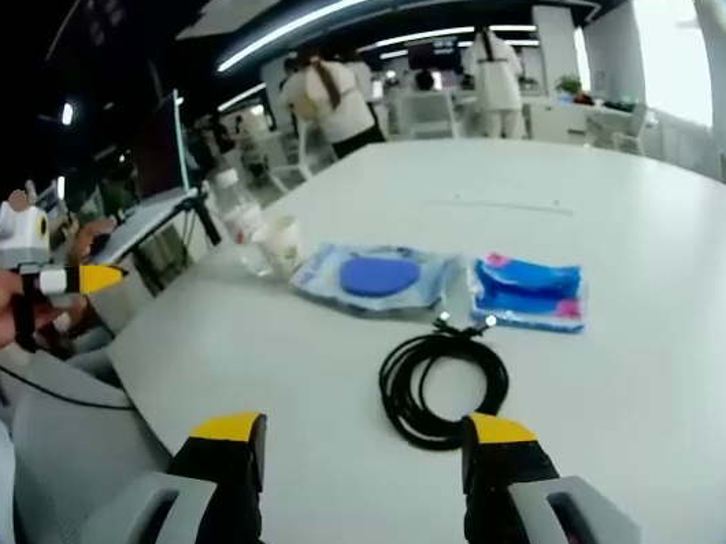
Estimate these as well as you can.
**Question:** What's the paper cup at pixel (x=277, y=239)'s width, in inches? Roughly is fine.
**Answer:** Something like 2 inches.

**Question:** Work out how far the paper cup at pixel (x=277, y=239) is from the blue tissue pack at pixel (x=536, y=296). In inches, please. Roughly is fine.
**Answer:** 13 inches

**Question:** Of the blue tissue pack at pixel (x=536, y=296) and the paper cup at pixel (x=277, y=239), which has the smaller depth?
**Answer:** The blue tissue pack, I think.

